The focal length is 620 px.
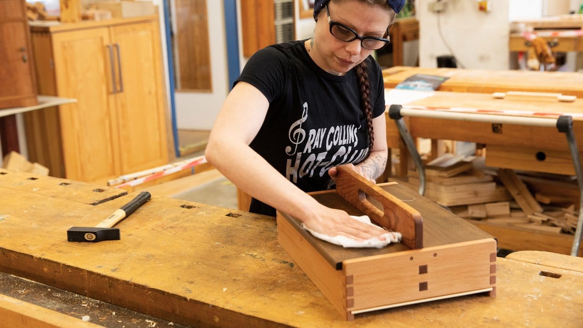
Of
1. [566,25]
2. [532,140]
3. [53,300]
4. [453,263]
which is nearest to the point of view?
[453,263]

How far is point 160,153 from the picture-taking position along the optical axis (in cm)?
547

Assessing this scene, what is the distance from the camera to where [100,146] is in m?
4.88

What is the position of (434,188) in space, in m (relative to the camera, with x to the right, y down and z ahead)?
(0.80, 0.14, 3.48)

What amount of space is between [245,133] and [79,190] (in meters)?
0.88

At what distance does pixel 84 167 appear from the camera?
4738mm

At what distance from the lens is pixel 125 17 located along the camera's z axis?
16.2 feet

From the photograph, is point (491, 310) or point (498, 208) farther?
point (498, 208)

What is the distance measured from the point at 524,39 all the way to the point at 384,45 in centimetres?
534

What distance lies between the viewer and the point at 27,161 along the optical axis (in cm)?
479

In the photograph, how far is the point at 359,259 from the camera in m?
1.09

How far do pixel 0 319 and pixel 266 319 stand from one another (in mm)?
570

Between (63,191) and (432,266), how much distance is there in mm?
1301

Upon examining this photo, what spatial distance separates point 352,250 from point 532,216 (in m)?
2.39

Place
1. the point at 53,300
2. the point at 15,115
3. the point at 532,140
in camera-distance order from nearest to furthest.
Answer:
the point at 53,300
the point at 532,140
the point at 15,115

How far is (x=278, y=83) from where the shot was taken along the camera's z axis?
151 cm

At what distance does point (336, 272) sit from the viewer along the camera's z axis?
3.68ft

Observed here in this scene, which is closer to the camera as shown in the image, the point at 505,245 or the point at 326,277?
the point at 326,277

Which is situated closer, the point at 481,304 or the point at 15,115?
the point at 481,304

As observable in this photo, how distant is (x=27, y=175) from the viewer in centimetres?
218

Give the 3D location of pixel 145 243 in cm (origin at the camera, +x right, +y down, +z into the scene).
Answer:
(-36, 20, 151)

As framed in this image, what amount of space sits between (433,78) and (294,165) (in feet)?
7.85

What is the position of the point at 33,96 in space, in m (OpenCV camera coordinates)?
(-1.73, -0.45, 4.14)
